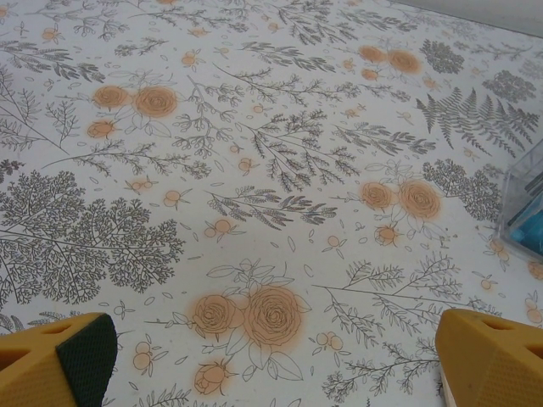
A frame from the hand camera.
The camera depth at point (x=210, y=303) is 23.5 centimetres.
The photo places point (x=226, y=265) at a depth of 25.0 centimetres.
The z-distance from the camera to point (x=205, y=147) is 29.8 centimetres.
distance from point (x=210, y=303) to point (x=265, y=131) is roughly 16.6 centimetres
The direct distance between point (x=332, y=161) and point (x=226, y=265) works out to 14.0 centimetres.
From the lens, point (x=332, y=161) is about 31.2 centimetres away.
